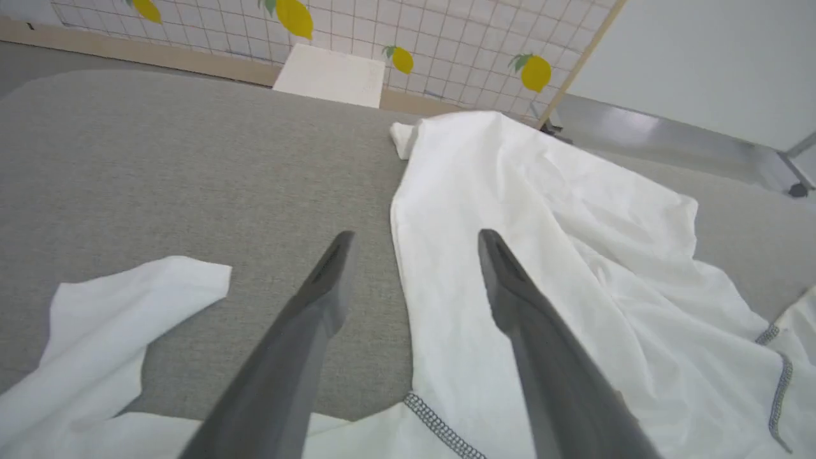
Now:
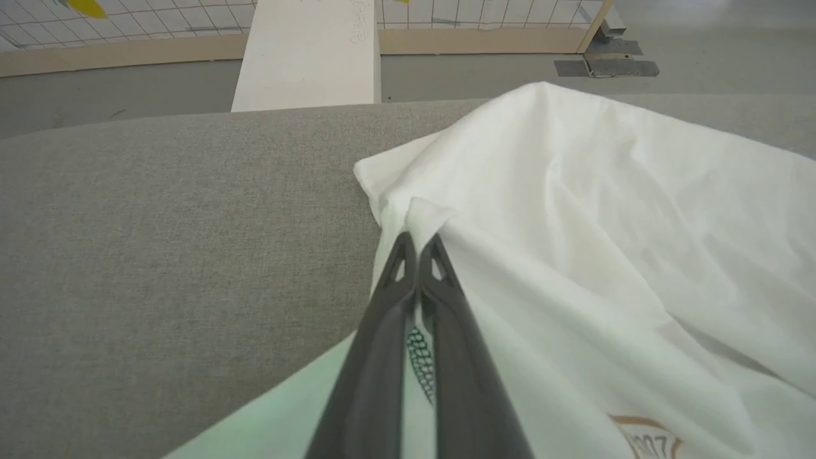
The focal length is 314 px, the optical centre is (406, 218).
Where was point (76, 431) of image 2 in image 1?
[187, 222]
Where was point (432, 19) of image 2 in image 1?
[424, 91]
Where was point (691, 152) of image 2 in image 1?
[576, 163]
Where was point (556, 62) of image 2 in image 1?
hidden
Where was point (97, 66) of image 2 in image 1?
[130, 59]
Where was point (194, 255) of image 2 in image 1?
[281, 149]
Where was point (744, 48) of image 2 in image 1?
[650, 159]
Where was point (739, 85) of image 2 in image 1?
hidden
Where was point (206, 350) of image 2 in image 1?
[287, 194]
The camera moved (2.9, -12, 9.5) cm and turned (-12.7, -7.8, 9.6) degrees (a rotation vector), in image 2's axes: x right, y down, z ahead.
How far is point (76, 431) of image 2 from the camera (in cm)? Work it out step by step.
Match in image 1: (187, 222)
Lens distortion: too large to triangulate
Depth by eye ≈ 13.0 cm
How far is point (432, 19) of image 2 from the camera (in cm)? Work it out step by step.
Match in image 1: (424, 91)
Lens distortion: small
Without the rotation = (424, 91) rotated by (12.7, 7.8, -9.6) degrees = (441, -7)
Disparity in y = -7 − 19 = -26 px
Pixels from centre = -7 − 218 = -225 px
Depth = (focal length × move down − pixels from centre × move ahead) / disparity = (314 × (-12) − (-225) × 9.5) / (-26) = (-3768 − (-2137.5)) / (-26) = -1630.5 / (-26) = 62.7 cm
